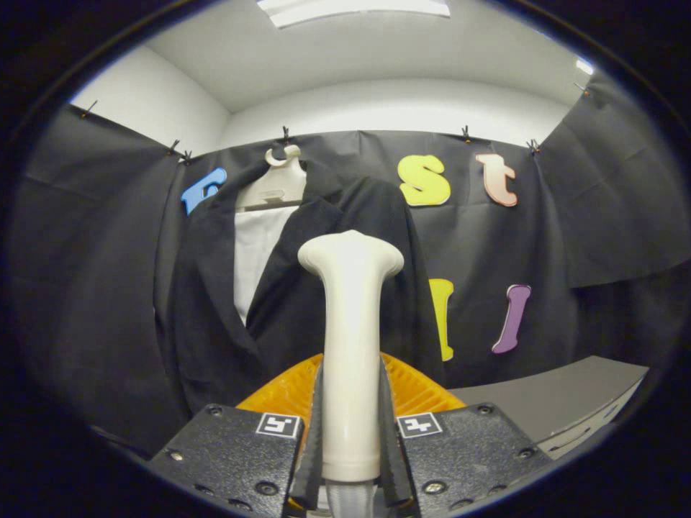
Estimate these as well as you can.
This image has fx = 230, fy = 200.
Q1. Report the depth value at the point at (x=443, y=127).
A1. ~83.2cm

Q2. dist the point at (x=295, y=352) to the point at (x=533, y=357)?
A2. ~93.9cm

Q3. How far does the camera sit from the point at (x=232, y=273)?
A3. ~30.6cm

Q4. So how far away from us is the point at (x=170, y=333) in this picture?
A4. ~30.0cm

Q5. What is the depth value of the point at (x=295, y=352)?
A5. ~26.1cm

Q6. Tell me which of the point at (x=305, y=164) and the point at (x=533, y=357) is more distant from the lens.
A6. The point at (x=533, y=357)

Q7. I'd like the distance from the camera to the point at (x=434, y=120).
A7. ~85.5cm

